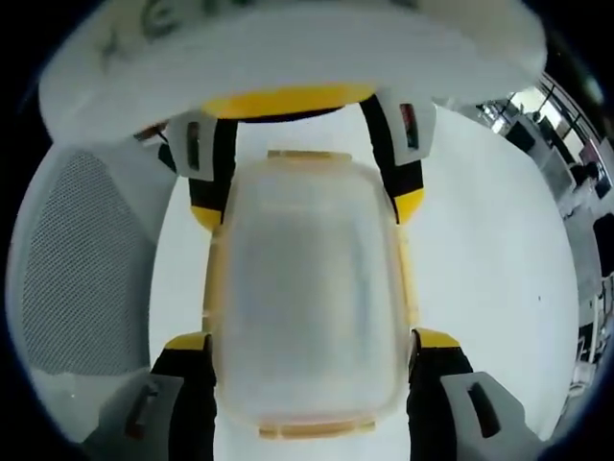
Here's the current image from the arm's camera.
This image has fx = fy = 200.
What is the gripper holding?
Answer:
A translucent plastic container with tan edges
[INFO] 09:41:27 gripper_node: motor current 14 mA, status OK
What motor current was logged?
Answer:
14 mA
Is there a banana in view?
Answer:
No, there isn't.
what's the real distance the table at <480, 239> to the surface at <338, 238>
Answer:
0.217 m
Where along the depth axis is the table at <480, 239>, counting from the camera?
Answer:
0.210 m
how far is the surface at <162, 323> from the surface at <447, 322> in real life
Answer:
0.289 m
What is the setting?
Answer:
A white tabletop in what looks like an office or lab.
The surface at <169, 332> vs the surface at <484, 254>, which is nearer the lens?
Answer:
The surface at <169, 332>
